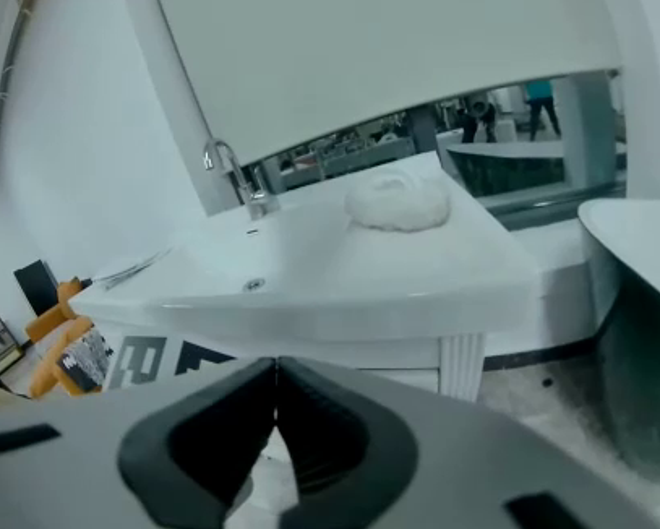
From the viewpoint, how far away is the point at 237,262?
588 mm

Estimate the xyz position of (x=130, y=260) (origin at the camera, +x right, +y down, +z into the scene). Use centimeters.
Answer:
(-63.8, 0.5, 63.1)

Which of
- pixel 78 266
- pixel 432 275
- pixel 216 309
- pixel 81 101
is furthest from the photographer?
pixel 78 266

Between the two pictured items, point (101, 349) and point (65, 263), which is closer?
point (101, 349)

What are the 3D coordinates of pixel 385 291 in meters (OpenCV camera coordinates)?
(0.046, 0.023, 0.210)

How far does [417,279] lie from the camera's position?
0.22 metres

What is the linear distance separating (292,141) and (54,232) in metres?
2.30

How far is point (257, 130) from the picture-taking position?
778 mm

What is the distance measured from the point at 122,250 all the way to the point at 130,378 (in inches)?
54.72

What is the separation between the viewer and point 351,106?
2.259 feet

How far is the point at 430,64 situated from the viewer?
57.7 centimetres

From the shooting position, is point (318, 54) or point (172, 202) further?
point (172, 202)

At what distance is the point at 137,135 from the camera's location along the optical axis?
2.242 ft

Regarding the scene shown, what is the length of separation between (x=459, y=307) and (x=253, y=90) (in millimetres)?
896

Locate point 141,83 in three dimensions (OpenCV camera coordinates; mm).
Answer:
(-659, -649, 568)

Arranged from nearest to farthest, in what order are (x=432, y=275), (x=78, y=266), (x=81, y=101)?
(x=432, y=275)
(x=81, y=101)
(x=78, y=266)

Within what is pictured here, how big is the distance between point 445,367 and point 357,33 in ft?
2.81

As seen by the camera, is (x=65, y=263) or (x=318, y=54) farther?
(x=65, y=263)

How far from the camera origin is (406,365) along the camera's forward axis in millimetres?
294

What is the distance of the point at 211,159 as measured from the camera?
0.50 meters

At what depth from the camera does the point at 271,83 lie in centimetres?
67.9

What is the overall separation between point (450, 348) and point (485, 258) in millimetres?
105

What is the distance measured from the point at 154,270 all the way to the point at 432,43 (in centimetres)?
109.5
